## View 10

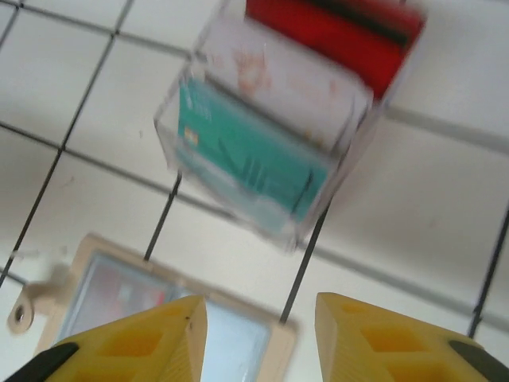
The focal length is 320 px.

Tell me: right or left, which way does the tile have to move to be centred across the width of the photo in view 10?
Right
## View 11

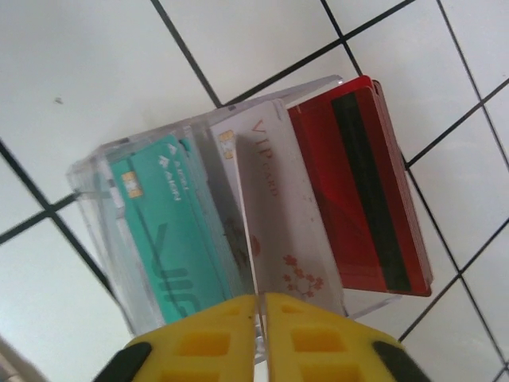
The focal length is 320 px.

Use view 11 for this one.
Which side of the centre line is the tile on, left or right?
Right
